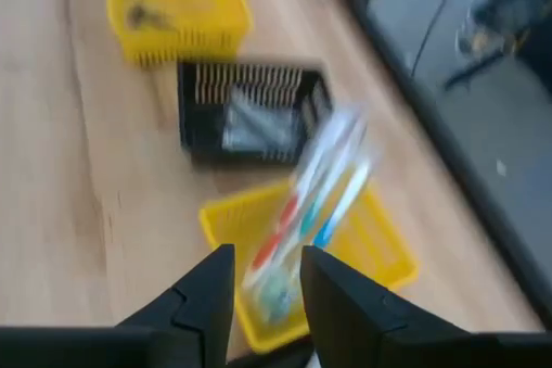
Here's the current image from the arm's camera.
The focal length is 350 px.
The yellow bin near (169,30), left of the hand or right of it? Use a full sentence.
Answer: Compared with the jaws, the yellow bin near (169,30) is off to the left.
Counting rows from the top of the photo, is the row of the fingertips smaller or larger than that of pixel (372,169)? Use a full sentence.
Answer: The row number is larger for the fingertips.
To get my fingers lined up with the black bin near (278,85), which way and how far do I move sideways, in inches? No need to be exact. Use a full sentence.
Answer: The TCP must translate sideways to align with the black bin near (278,85), by 1 inch right.
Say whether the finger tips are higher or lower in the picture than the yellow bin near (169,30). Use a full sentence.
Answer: In the picture, the finger tips appear lower than the yellow bin near (169,30).
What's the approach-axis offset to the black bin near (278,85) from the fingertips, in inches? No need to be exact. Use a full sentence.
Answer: Moving straight along its axis, the tool tip reaches the level of the black bin near (278,85) after 12 inches.
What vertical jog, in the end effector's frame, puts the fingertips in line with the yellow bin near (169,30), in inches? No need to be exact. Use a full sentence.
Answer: For the arm to point straight at the yellow bin near (169,30), its up/down shift in the gripper frame is 4 inches up.
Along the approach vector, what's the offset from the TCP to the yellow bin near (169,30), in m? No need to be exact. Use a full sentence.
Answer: Along the tool axis, the yellow bin near (169,30) sits beyond the tool tip by 0.31 metres.
